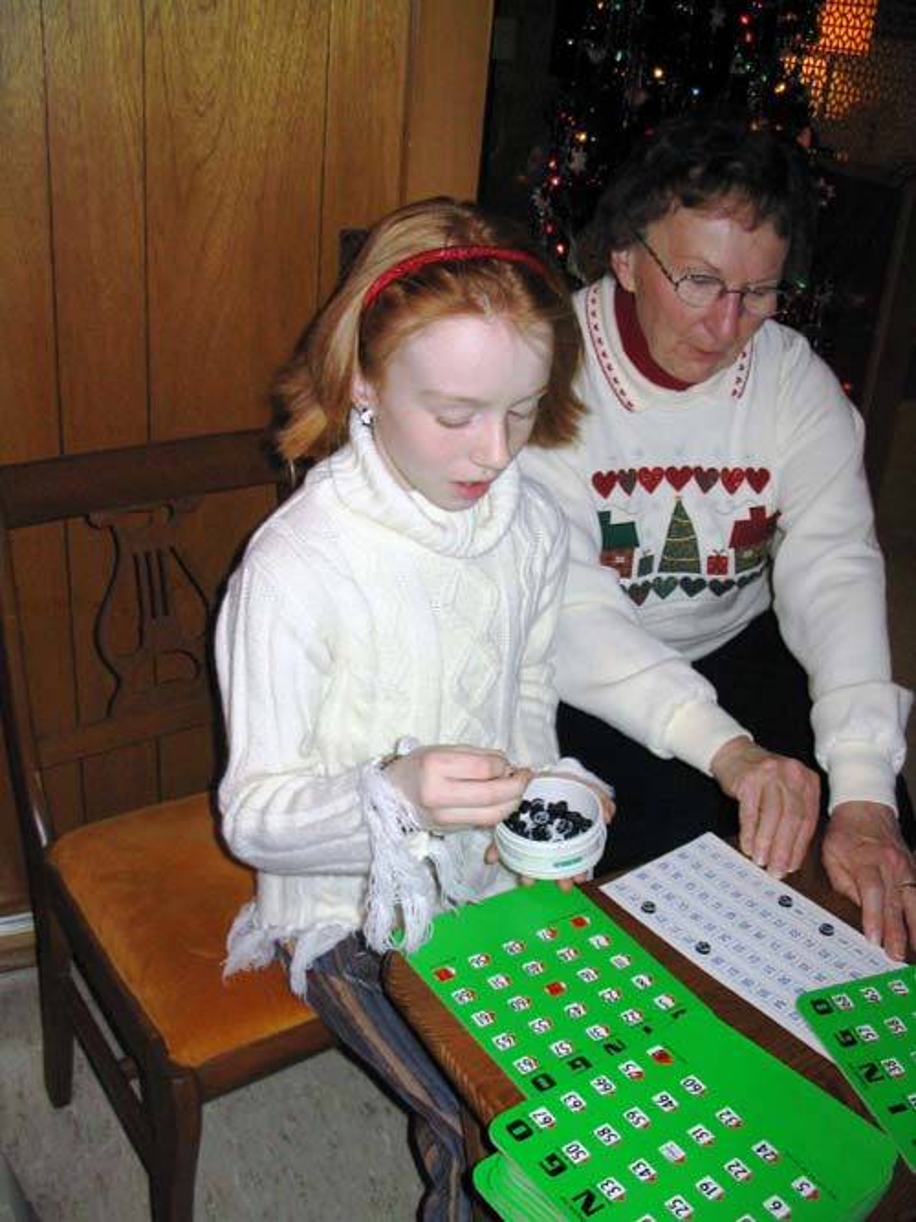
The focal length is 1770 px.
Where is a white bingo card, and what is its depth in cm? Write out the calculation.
Position in the image: (744, 927)
Endpoints: (627, 872), (869, 975)
Size in the image = sqrt((869 - 627)^2 + (975 - 872)^2) = 263 px
Real size: about 22.2 cm
Distance from the camera = focal length * real size / size in the image = 1770 * 22.2 / 263 = 149.4 cm
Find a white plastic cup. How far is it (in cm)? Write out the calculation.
Position in the image: (556, 851)
Endpoints: (517, 872), (596, 794)
Size in the image = sqrt((596 - 517)^2 + (872 - 794)^2) = 111 px
Real size: about 9.2 cm
Distance from the camera = focal length * real size / size in the image = 1770 * 9.2 / 111 = 146.7 cm
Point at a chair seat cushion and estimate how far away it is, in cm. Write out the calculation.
Position in the image: (174, 926)
Endpoints: (109, 819), (248, 1043)
Size in the image = sqrt((248 - 109)^2 + (1043 - 819)^2) = 264 px
Real size: about 27.8 cm
Distance from the camera = focal length * real size / size in the image = 1770 * 27.8 / 264 = 186.4 cm
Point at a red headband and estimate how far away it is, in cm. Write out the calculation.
Position in the image: (447, 259)
Endpoints: (372, 281), (537, 259)
Size in the image = sqrt((537 - 372)^2 + (281 - 259)^2) = 166 px
Real size: about 14.7 cm
Distance from the camera = focal length * real size / size in the image = 1770 * 14.7 / 166 = 156.7 cm
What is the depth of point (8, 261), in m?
1.900
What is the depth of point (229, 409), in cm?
214.2
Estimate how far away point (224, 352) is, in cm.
209.8
